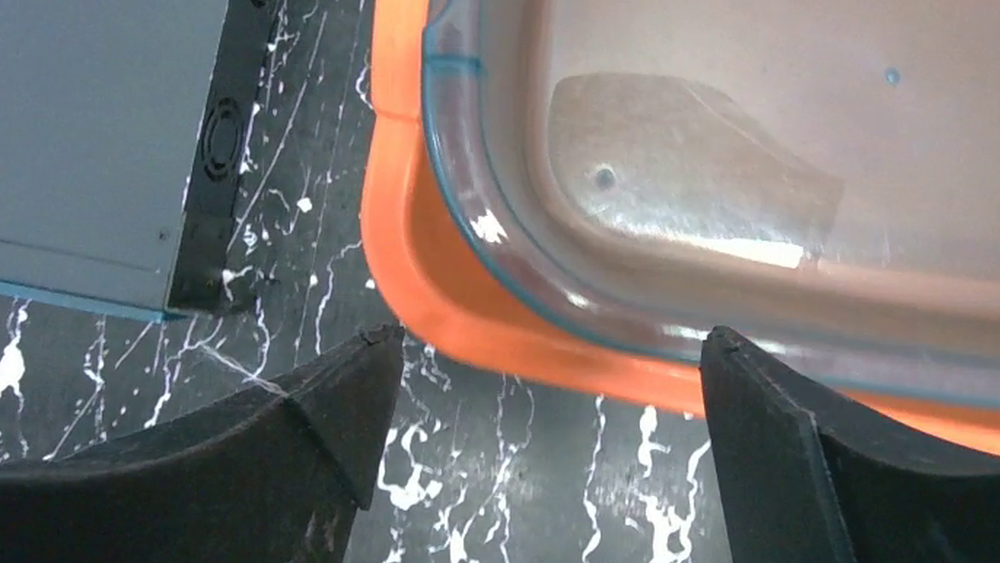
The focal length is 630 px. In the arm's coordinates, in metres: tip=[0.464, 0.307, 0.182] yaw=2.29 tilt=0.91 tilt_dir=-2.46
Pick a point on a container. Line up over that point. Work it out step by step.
Container: pixel (808, 126)
Where the gripper would land: (544, 326)
Offset right in the image ≈ 0.127 m
Offset up in the image ≈ 0.087 m
Image right, in the arm's axes = (cos(yaw), sin(yaw)) = (cos(2.29), sin(2.29)) = (-0.659, 0.752)
Image up, in the arm's axes = (-sin(yaw), cos(yaw)) = (-0.752, -0.659)
Move = offset right * image right + offset up * image up = 0.127 * (-0.659, 0.752) + 0.087 * (-0.752, -0.659) = (-0.149, 0.038) m
New position = tip + move = (0.464, 0.307) + (-0.149, 0.038) = (0.315, 0.345) m
Distance to move = sqrt((-0.149)^2 + 0.038^2) = 0.154 m
Lined up to begin with (within 0.02 m)? 0.154 >= 0.02, so no
